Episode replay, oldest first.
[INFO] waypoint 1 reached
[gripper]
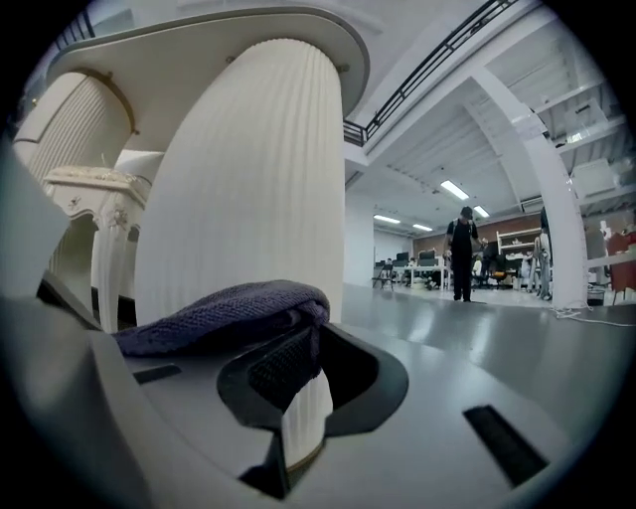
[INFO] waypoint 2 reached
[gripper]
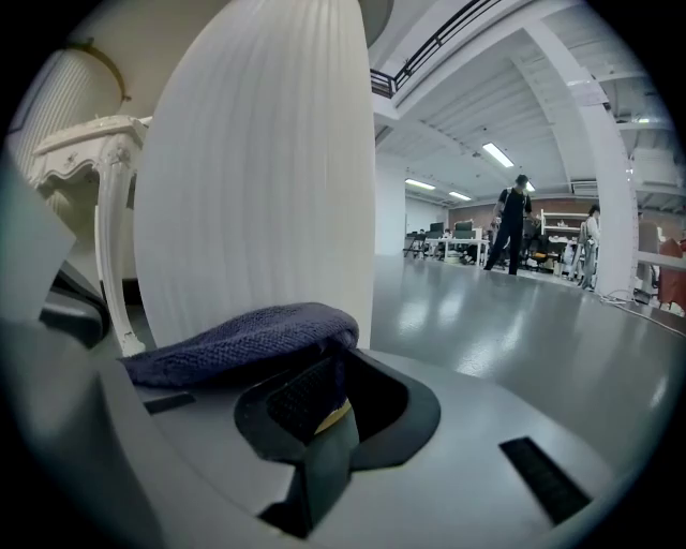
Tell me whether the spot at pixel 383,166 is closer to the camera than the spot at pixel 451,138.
Nope.

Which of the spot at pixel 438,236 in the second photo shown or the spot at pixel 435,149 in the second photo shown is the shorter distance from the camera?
spot at pixel 435,149 in the second photo shown

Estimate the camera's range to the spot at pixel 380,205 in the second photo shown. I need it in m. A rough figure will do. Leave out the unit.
3.8

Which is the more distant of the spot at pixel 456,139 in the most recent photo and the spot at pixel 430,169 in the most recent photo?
spot at pixel 430,169 in the most recent photo

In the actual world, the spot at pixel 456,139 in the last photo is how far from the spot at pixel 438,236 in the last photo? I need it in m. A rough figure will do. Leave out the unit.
3.4

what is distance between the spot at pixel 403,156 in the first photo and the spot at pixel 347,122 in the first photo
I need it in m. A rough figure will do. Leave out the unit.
1.6

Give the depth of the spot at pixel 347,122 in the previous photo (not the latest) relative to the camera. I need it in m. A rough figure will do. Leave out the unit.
3.0

